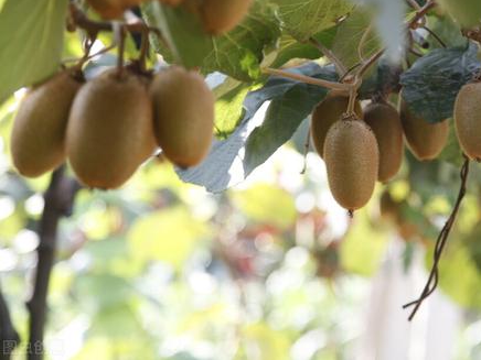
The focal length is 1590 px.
Relative to the camera, the kiwifruit @ (109,129) sits at a depth of 847 mm.
The distance between the camera and the branch @ (440,246) comes out to 1159 mm.
Along the camera's viewing axis, pixel (41,39) is 898 mm out.
Pixel (189,127) sits 860 mm from the camera.
From the kiwifruit @ (109,129) to the branch @ (440,246) it is 376 mm.
Taking depth into account, pixel (209,178) and pixel (189,127) are 301 mm apart.
